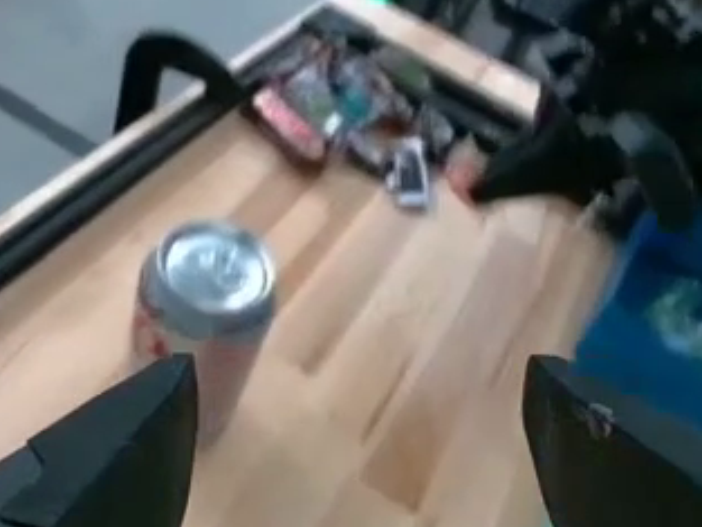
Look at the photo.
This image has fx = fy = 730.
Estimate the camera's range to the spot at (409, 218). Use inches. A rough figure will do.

about 24 in

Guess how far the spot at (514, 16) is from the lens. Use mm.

about 2590 mm

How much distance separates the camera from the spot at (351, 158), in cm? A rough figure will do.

about 62 cm

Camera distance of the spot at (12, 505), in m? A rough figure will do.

about 0.06 m

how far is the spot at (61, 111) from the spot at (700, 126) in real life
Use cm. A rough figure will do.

about 181 cm

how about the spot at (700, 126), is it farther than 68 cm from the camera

no

